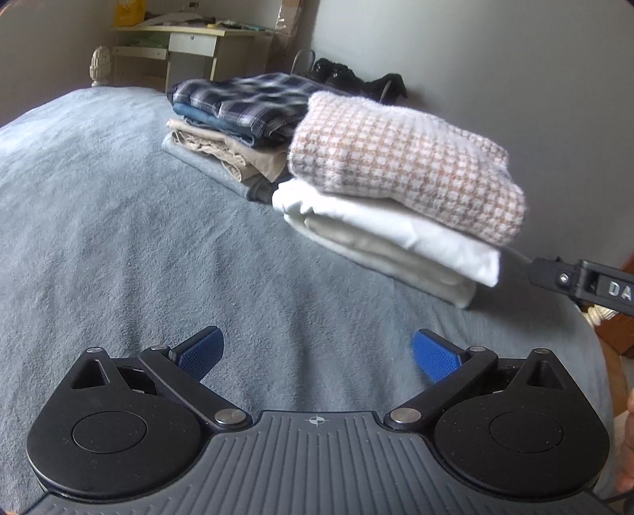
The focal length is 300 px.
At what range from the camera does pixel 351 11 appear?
1061 millimetres

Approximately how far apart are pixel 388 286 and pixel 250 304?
0.18 m

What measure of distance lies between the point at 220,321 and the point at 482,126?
59.01 inches

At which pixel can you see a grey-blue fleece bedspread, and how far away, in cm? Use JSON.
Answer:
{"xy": [139, 245], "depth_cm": 30.8}

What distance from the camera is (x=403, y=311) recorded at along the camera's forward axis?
357mm

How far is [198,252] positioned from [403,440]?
32.1 cm

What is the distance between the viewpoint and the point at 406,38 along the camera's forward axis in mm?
1076

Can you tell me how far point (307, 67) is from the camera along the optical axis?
124.1 centimetres

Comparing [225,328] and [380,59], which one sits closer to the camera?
[225,328]

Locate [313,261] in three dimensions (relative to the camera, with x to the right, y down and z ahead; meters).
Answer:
(-0.006, 0.001, 0.373)

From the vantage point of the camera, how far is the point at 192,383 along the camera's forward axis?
0.07 meters

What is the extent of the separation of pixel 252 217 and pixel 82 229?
0.783 feet

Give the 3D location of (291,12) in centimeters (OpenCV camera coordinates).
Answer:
(-13.1, -121.5, 107.4)

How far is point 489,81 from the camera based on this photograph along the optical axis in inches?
41.79

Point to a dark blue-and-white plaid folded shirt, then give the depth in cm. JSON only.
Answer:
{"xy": [246, 98], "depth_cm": 37.9}

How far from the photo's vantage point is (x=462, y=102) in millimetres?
1182

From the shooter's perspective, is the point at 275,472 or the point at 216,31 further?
the point at 216,31

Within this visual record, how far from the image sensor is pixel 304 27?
1165 mm

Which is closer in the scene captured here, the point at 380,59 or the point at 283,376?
the point at 283,376
